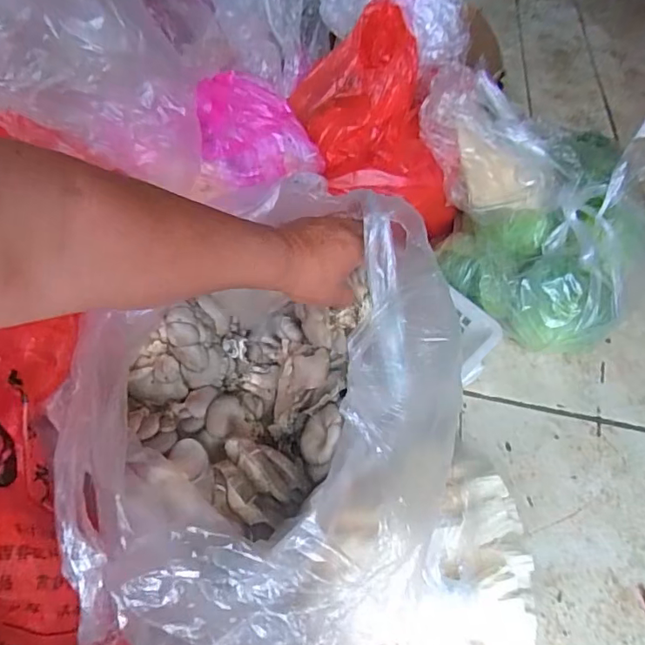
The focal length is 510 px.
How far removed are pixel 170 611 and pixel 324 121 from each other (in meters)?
0.71

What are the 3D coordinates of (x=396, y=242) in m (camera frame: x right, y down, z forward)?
(0.063, -0.068, 0.435)

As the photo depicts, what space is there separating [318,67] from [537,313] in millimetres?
531

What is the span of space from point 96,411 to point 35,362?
9.9cm

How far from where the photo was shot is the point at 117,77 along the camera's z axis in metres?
0.41

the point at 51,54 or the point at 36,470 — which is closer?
the point at 51,54

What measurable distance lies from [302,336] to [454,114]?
0.41 meters

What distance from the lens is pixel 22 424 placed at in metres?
0.45

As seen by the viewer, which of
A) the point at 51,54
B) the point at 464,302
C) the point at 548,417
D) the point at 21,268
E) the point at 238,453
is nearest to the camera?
the point at 21,268

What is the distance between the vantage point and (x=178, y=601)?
1.116 ft

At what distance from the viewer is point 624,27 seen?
1496mm

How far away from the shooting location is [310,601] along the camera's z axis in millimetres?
360

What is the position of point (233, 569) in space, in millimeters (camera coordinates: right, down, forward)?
(-62, 172, 354)

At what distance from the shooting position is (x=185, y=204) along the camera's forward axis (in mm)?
341

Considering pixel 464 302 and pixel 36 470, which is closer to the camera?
pixel 36 470

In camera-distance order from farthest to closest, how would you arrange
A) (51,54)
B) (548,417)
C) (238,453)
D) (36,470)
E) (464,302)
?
(548,417)
(464,302)
(238,453)
(36,470)
(51,54)

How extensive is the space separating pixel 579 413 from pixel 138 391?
0.63 m

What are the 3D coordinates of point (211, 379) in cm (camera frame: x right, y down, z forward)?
(-14.0, 7.1, 63.6)

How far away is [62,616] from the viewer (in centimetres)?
41.3

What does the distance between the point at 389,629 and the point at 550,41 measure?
1.66 m

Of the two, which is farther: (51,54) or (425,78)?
(425,78)

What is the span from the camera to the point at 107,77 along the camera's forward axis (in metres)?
0.40

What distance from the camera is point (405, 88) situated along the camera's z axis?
0.76 meters
